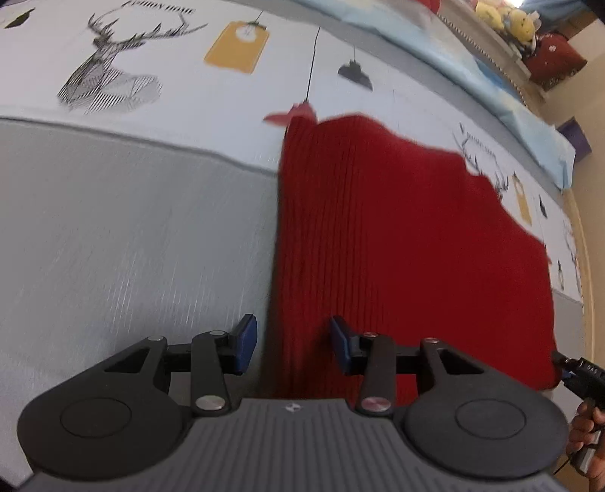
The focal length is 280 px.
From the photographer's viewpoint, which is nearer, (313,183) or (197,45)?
(313,183)

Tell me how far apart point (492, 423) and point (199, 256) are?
0.675ft

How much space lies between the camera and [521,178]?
1.698 feet

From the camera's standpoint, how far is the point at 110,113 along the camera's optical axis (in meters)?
0.205

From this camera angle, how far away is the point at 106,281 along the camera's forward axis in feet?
0.575

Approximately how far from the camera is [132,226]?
7.59 inches

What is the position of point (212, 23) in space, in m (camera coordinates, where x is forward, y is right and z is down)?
(0.284, -0.116, -0.322)

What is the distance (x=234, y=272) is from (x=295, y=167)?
0.104m

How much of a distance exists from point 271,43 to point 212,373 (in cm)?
40.0

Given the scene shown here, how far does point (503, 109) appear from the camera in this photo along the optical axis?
1.785ft

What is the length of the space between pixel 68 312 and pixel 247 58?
33.1cm

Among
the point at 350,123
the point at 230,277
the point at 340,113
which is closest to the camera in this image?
the point at 230,277

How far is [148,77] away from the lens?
0.229 metres

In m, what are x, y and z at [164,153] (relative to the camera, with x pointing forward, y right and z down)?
(0.217, -0.115, -0.088)

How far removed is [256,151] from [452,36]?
2.547ft

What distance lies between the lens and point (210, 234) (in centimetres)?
21.6

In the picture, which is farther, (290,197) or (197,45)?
(197,45)

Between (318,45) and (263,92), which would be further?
(318,45)

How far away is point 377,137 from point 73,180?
284mm

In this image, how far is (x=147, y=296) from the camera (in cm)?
18.5

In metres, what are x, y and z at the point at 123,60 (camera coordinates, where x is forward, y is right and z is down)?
(0.222, -0.199, -0.224)

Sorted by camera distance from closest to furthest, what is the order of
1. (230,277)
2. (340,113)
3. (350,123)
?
(230,277) → (350,123) → (340,113)

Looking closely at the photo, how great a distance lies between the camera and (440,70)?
49.4cm
